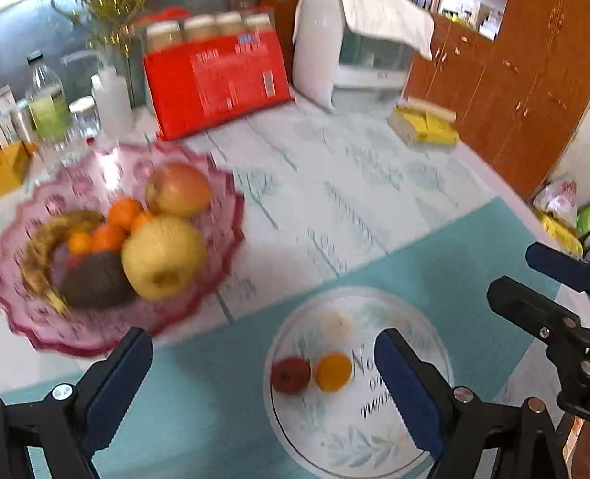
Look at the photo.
Input: What distance separates the small red fruit at (290,375) from the camera? Use cm. Number only.
Output: 22.2
Input: What depth would a depth sensor at the camera report for the red carton at (218,80)? Use cm. Number only.
Output: 42.5
Input: So how much further back is the spot at pixel (450,79) than the small orange at (333,372), then? Use cm. Number only.
Output: 140.4
Input: how far the red carton at (218,80) from the small red fruit at (290,375)
Use cm. Number only.
Output: 44.2
Input: In terms of distance to the camera, which is greater: the avocado at (94,280) or the reddish apple at (177,189)?
Output: reddish apple
